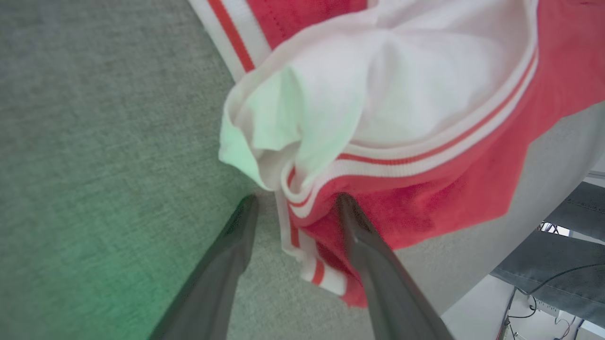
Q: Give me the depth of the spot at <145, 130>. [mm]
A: Close to 73 millimetres.
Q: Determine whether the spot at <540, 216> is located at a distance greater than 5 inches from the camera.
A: yes
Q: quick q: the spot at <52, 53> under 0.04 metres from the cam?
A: no
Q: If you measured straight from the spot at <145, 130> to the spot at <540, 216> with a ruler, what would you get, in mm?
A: Looks like 319 millimetres.
